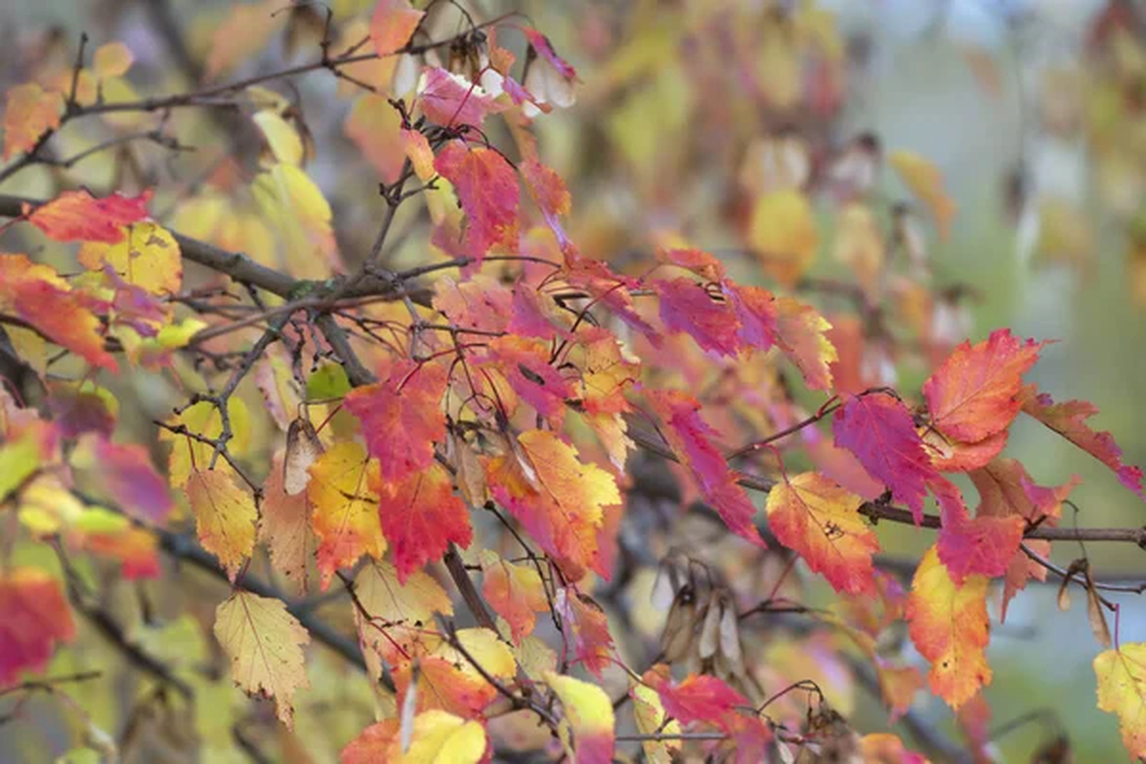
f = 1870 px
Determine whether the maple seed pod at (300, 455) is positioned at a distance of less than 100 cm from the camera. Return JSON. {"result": true}
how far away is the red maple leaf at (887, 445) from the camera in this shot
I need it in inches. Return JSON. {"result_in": 25.0}
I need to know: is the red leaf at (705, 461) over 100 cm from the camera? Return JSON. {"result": false}
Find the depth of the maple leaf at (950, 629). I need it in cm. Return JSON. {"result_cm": 65.1}
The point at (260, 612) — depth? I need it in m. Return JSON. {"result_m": 0.661}
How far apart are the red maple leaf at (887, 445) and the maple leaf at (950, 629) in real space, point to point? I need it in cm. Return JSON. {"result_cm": 7.1}
